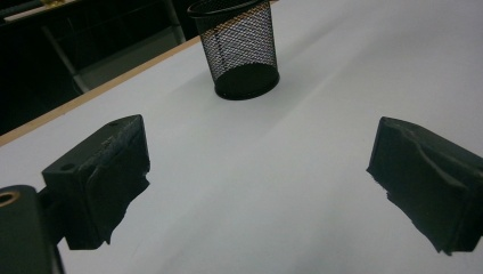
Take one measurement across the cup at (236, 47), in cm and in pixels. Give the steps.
Physical span: about 7.6 cm
Endpoints: (204, 52), (273, 43)
Span in pixels = sqrt((273 - 204)^2 + (52 - 43)^2) = 70 px
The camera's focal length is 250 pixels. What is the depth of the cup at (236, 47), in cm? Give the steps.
Distance from the camera = focal length * physical span / span in pixels = 250 * 7.6 / 70 = 27.1 cm
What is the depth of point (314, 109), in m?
0.250
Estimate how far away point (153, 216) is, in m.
0.188
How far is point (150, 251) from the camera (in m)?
0.165
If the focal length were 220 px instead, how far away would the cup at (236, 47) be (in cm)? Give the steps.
Distance from the camera = focal length * physical span / span in pixels = 220 * 7.6 / 70 = 23.9 cm
